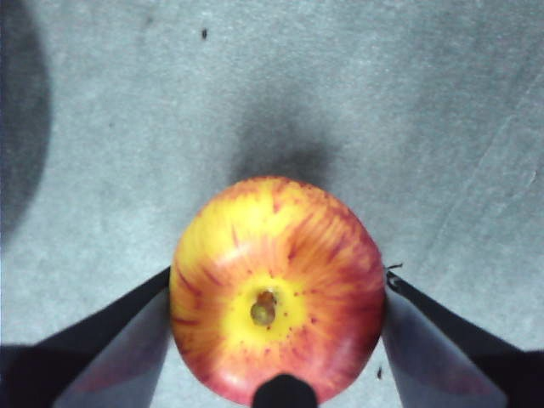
depth at the apple located at (278, 285): 3.9 inches.
